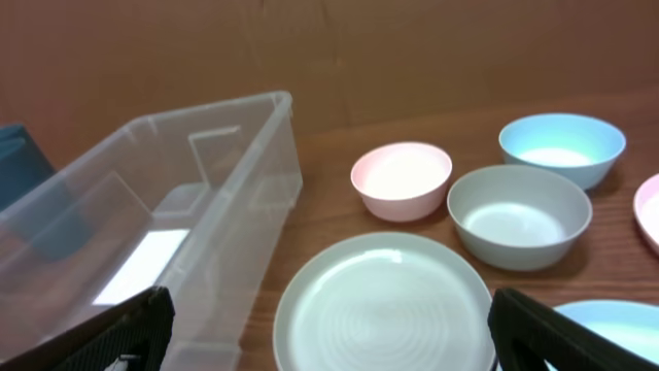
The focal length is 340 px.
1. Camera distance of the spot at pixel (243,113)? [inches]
19.4 in
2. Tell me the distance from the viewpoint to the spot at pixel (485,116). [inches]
21.7 in
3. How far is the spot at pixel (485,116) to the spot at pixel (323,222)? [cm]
33.4 cm
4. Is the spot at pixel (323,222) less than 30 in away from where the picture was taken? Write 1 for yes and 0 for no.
1
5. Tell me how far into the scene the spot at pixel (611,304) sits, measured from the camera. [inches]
9.6 in
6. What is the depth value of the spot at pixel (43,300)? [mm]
365 mm
